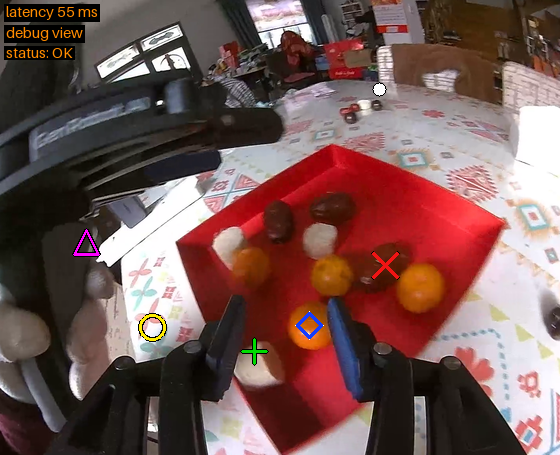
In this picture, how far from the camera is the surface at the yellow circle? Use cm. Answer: Around 21.9 centimeters.
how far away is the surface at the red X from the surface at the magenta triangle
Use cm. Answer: Around 18.8 centimeters.
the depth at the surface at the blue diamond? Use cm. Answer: Around 14.5 centimeters.
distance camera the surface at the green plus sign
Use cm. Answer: Around 13.9 centimeters.
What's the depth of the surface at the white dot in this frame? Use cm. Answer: Around 57.1 centimeters.
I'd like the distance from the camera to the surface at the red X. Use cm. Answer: Around 16.4 centimeters.
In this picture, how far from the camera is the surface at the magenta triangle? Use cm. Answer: Around 8.9 centimeters.
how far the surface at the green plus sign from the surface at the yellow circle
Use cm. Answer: Around 14.9 centimeters.
